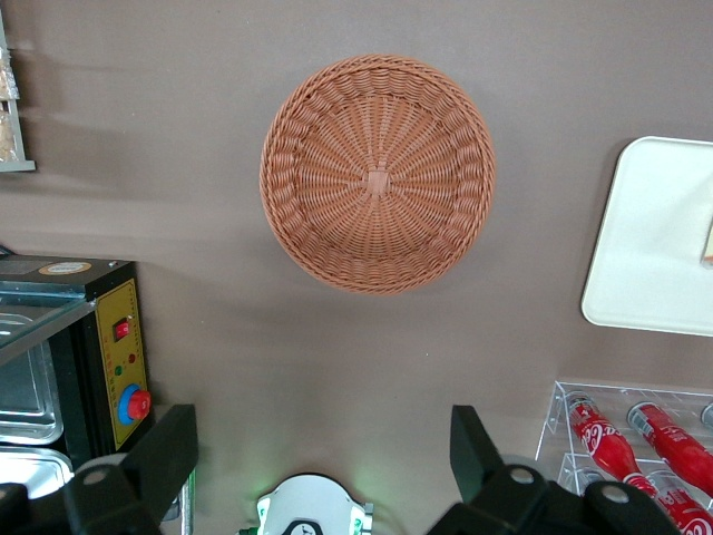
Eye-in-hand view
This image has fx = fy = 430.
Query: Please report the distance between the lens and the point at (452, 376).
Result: approximately 66.7 cm
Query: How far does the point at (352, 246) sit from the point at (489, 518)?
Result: approximately 52.7 cm
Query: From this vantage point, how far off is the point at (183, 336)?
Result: approximately 66.2 cm
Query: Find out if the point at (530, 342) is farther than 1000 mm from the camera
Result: no
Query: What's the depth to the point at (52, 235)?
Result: approximately 62.4 cm
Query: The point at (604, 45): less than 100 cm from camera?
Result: yes
